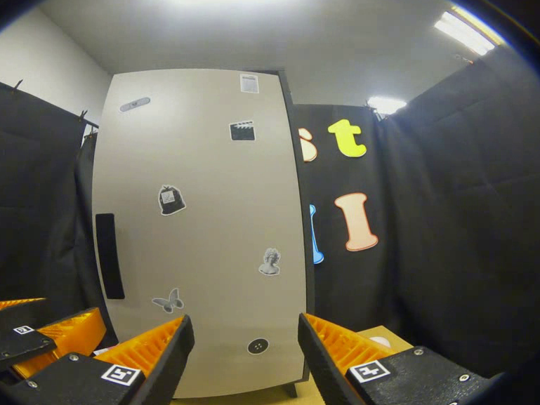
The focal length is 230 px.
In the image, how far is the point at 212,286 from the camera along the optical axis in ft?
1.016

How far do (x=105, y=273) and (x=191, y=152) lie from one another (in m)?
0.251

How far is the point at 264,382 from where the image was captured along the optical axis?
11.94 inches

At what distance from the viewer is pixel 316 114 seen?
1216mm

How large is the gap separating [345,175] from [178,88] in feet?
2.952

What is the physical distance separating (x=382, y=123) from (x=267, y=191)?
1.166 meters

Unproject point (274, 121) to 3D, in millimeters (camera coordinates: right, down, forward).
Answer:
(13, -176, 401)

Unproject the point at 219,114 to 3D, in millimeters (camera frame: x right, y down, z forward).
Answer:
(-84, -179, 360)

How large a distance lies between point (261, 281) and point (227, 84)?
415mm

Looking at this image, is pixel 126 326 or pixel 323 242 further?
pixel 323 242

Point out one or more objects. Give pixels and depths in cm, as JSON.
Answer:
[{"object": "black vertical handle", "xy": [108, 256], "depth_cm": 25.1}]

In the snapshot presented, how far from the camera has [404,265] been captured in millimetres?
854

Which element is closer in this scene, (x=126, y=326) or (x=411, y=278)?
(x=126, y=326)

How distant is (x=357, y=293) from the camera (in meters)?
0.834

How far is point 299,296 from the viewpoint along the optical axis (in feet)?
1.183

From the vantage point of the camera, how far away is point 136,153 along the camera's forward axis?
29.4 centimetres

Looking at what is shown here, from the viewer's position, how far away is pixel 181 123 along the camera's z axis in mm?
330

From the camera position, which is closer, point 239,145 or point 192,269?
point 192,269
